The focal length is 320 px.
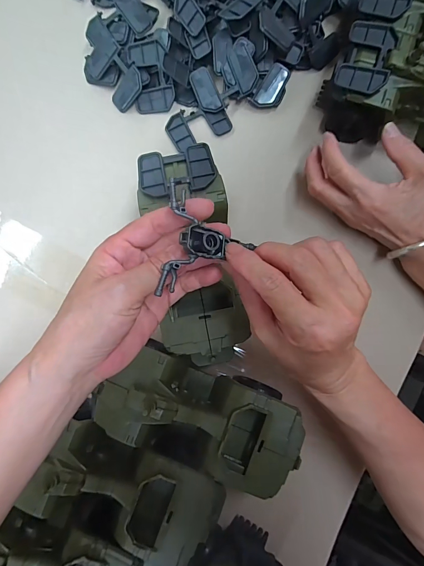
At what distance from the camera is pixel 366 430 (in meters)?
0.24

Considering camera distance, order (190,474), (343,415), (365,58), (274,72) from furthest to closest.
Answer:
(274,72) → (365,58) → (190,474) → (343,415)

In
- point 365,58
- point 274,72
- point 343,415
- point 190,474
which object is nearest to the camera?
point 343,415

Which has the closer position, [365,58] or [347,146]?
[365,58]

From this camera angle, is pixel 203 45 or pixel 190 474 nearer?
pixel 190 474

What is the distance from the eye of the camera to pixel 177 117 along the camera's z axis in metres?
0.36

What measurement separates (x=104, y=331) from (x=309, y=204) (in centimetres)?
26.4

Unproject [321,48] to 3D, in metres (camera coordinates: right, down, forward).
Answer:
(0.124, -0.264, 0.363)

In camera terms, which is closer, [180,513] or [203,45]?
[180,513]

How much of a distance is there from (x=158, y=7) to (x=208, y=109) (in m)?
0.14

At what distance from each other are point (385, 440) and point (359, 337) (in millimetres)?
129

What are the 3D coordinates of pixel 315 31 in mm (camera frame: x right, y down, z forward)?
(113, -275, 352)

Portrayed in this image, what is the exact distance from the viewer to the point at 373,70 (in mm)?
295

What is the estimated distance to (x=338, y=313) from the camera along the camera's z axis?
183 mm

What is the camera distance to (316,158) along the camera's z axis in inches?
12.41

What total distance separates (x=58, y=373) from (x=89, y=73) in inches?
13.54

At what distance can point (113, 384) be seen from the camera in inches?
10.74

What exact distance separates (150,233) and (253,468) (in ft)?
0.68

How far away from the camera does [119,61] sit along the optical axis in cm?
34.9

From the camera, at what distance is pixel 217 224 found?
221 millimetres

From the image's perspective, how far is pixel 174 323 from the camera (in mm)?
279

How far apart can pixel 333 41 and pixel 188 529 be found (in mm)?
508

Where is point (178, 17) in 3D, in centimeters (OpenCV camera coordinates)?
(-3.7, -29.0, 35.2)
